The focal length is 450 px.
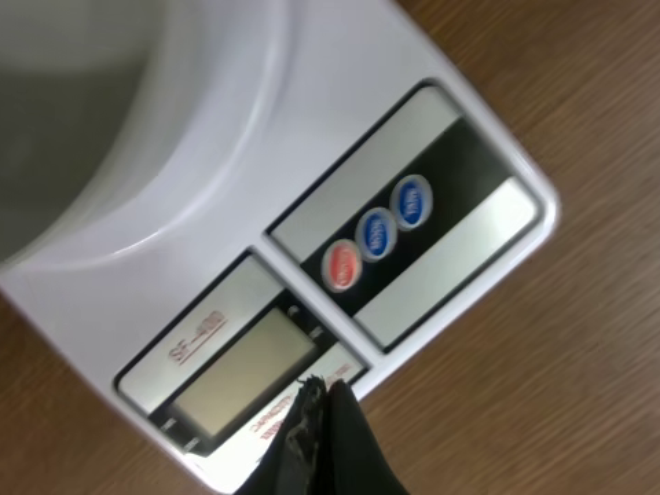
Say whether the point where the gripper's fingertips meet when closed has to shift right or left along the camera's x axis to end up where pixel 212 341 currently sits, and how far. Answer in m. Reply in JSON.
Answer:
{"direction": "left", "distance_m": 0.038}

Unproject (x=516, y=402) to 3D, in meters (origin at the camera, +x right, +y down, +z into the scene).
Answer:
(0.067, 0.055, 0.158)

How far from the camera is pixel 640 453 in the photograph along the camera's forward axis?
0.155 m

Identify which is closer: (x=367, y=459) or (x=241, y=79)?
(x=367, y=459)

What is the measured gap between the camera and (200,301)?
0.143 metres

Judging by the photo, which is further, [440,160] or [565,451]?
[565,451]

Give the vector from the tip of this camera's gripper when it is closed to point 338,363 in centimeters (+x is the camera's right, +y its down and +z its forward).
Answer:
(0.3, 0.4, 5.1)

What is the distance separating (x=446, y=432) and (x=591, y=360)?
57 mm

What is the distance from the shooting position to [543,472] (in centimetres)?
15.9

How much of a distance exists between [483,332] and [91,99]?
0.142m

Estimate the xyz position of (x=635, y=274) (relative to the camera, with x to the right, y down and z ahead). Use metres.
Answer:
(0.104, 0.009, 0.149)

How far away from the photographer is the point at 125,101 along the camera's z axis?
11.8 centimetres

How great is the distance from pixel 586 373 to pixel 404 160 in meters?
0.099

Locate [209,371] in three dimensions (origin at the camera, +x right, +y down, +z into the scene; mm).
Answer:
(-40, 41, 148)

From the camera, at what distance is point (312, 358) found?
0.146m

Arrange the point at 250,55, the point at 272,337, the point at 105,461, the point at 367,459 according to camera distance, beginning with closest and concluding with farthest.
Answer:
1. the point at 367,459
2. the point at 250,55
3. the point at 272,337
4. the point at 105,461

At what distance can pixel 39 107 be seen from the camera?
0.400 ft

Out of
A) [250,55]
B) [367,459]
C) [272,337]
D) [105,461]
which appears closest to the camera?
[367,459]

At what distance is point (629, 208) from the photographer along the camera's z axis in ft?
0.483

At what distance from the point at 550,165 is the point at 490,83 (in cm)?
3.4

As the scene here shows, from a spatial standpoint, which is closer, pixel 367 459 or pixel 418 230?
pixel 367 459

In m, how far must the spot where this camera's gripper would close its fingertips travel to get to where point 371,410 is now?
0.075

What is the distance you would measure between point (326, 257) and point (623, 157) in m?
0.104

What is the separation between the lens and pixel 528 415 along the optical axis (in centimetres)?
15.8

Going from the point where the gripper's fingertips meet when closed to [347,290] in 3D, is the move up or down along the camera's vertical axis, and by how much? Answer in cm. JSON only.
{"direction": "up", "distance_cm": 2.0}

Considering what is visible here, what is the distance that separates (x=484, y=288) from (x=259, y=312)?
7.2 centimetres

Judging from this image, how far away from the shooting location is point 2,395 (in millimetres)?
179
